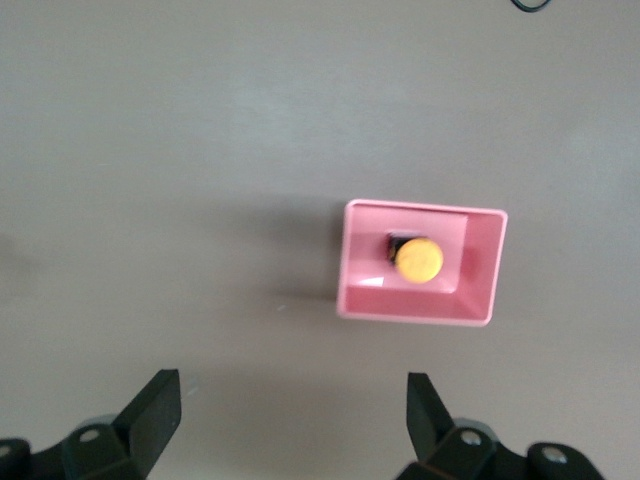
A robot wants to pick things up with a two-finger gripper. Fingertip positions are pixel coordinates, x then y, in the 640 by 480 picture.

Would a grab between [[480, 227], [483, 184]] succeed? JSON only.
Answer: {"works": false, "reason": "finger_hits_object"}

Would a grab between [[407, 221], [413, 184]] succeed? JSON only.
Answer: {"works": true}

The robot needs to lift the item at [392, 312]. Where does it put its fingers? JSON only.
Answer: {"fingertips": [[426, 284], [438, 330]]}

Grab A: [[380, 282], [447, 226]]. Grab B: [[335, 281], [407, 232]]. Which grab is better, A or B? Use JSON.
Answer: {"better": "A", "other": "finger_hits_object"}

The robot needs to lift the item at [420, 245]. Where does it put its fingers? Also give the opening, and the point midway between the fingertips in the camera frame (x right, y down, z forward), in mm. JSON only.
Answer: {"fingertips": [[391, 277], [434, 229]], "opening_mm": 61, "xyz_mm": [86, 12, 369]}

